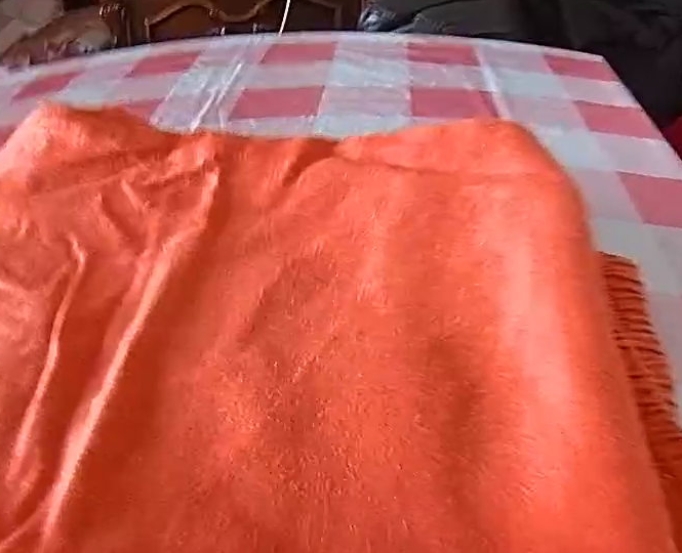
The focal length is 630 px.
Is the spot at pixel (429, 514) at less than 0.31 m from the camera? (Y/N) Y
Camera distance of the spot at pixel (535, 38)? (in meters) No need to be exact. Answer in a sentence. By my estimate, the spot at pixel (535, 38) is 0.70 m from the camera.
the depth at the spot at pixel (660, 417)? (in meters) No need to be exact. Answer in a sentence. Looking through the camera, the spot at pixel (660, 417) is about 0.16 m away.
